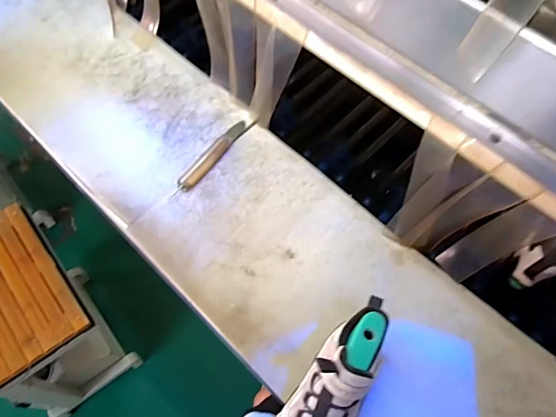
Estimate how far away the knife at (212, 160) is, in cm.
66.5
